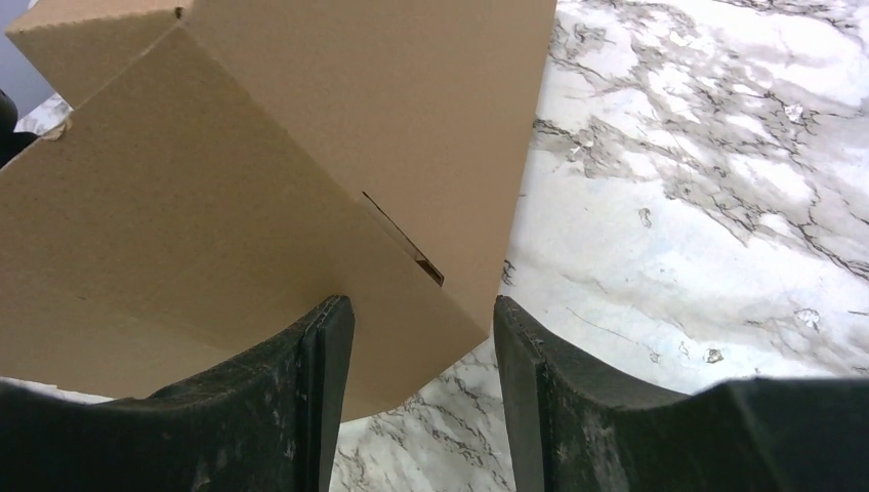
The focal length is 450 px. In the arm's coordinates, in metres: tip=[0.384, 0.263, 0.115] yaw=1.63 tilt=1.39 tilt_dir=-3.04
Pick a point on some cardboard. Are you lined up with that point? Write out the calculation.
Cardboard: at (279, 166)
Going straight down, the gripper lands at: (467, 362)
Offset right in the image ≈ -0.018 m
Offset up in the image ≈ 0.014 m
Image right, in the arm's axes = (cos(yaw), sin(yaw)) = (cos(1.63), sin(1.63)) = (-0.059, 0.998)
Image up, in the arm's axes = (-sin(yaw), cos(yaw)) = (-0.998, -0.059)
Move = offset right × image right + offset up × image up = -0.018 × (-0.059, 0.998) + 0.014 × (-0.998, -0.059) = (-0.013, -0.019) m
New position = tip + move = (0.384, 0.263) + (-0.013, -0.019) = (0.371, 0.244) m
Distance to move = √((-0.013)² + (-0.019)²) = 0.023 m
Lined up (within 0.02 m)? 0.023 ≥ 0.02, so no
